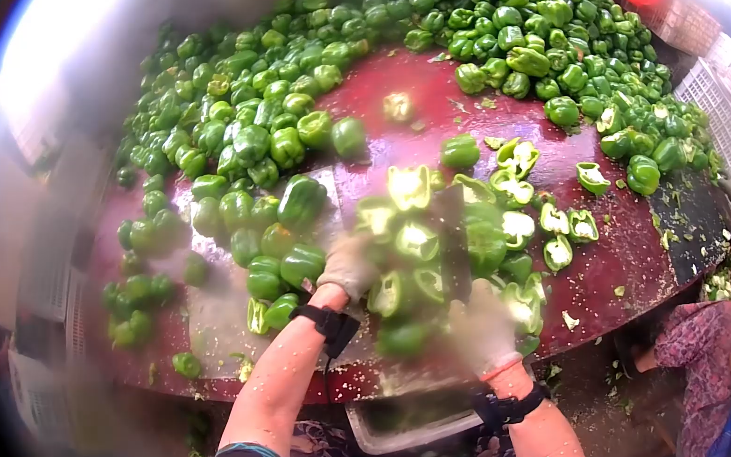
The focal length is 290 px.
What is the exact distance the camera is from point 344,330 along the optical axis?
1.321 feet

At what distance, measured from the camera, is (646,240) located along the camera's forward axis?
420 mm

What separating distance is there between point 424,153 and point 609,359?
0.836m

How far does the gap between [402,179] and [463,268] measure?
0.735 ft

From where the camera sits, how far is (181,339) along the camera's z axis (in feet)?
1.728

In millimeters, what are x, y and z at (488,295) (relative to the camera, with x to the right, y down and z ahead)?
(142, 79, 309)

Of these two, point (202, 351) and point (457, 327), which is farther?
point (202, 351)

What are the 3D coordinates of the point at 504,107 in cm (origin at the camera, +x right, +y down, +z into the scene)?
(34.6, -31.3, 62.7)

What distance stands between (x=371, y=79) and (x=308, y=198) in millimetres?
433

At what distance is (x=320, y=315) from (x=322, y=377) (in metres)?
0.179

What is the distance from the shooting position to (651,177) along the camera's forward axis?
407 mm

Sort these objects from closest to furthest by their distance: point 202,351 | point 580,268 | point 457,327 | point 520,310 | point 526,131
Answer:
point 457,327, point 520,310, point 580,268, point 202,351, point 526,131

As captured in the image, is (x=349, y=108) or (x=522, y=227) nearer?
(x=522, y=227)

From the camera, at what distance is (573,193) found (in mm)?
503

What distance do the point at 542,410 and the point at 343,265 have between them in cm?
32.6

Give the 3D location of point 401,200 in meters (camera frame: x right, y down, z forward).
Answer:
(0.063, -0.050, 0.505)

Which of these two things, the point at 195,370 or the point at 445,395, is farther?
the point at 195,370

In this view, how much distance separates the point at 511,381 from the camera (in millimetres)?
252

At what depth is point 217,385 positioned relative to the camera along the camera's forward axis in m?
0.477

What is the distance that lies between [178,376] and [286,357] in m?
0.426

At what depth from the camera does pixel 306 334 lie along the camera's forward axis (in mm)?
341

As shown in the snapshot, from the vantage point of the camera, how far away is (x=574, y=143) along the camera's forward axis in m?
0.555

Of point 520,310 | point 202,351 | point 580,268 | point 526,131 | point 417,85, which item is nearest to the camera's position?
point 520,310
